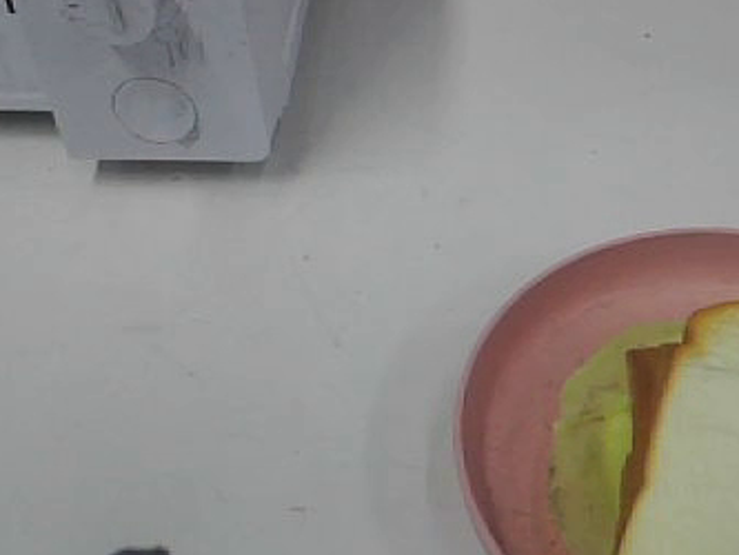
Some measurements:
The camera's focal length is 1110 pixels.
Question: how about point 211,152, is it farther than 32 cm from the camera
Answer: Yes.

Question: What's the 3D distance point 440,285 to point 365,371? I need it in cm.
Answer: 5.7 cm.

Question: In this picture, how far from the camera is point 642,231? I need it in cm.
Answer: 49.9 cm.

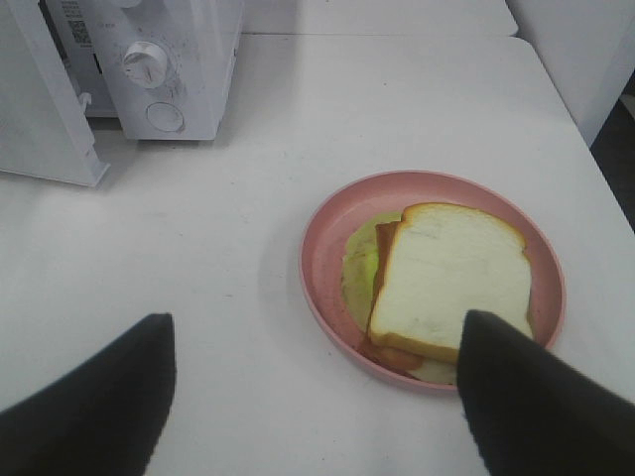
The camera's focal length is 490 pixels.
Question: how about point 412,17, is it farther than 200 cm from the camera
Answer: No.

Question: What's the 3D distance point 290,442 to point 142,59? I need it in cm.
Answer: 32.7 cm.

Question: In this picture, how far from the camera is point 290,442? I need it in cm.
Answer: 33.7 cm.

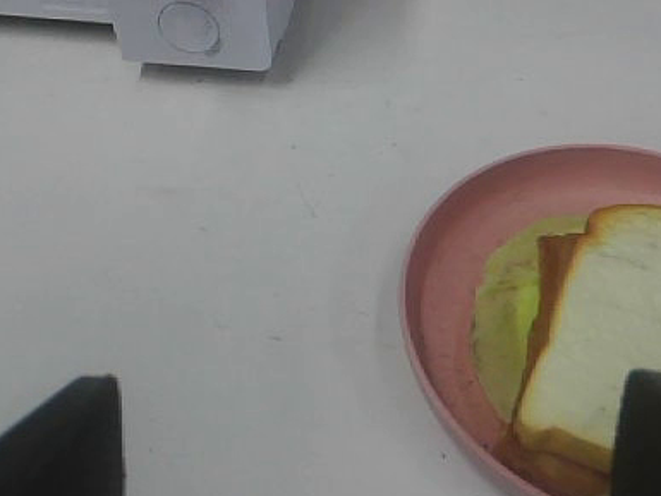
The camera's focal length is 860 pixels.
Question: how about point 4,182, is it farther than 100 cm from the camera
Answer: No.

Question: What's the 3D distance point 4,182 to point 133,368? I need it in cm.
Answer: 15.0 cm.

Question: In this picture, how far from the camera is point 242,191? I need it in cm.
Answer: 47.9 cm.

